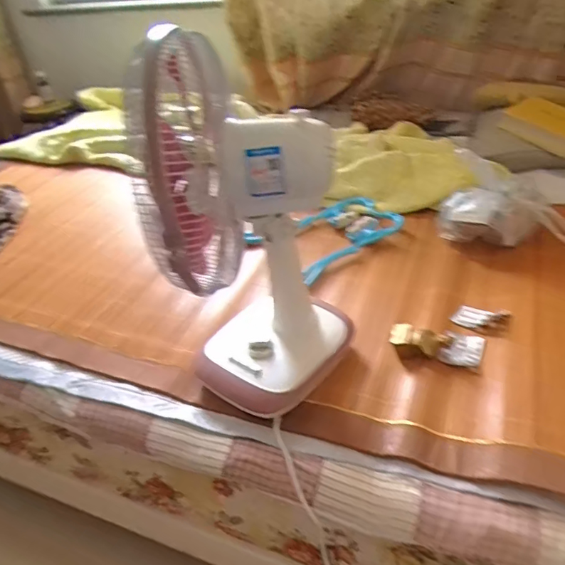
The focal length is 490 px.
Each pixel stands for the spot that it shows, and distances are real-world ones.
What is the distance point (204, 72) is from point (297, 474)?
0.585 m

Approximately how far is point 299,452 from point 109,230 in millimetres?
851

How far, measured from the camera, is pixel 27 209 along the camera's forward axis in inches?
54.92

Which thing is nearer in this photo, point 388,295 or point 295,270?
point 295,270

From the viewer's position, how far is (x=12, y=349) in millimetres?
954

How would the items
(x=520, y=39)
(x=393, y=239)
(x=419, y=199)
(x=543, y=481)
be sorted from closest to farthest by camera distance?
(x=543, y=481) → (x=393, y=239) → (x=419, y=199) → (x=520, y=39)

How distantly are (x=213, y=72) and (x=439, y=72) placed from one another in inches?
52.73

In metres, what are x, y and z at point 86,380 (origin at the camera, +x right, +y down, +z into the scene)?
(-0.343, 0.171, 0.851)

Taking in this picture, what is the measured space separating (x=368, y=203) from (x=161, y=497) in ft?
2.695

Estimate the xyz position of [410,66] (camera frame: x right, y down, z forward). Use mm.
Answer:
(468, -787, 1770)

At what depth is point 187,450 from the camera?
73.6cm

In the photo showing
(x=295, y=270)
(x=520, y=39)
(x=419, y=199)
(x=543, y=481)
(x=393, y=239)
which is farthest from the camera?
(x=520, y=39)

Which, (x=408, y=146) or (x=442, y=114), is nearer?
(x=408, y=146)

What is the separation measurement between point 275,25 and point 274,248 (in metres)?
1.288

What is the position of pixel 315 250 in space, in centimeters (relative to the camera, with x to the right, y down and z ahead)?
(8.3, -7.9, 121.6)

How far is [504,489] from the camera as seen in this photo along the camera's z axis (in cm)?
61.6

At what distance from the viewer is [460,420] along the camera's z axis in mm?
710

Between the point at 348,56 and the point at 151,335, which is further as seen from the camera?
the point at 348,56

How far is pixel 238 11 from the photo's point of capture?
71.05 inches

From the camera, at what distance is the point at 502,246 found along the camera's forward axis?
1.055m

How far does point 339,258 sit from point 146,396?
0.506 metres

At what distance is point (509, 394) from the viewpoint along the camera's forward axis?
0.727m

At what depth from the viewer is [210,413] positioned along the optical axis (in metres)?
0.789
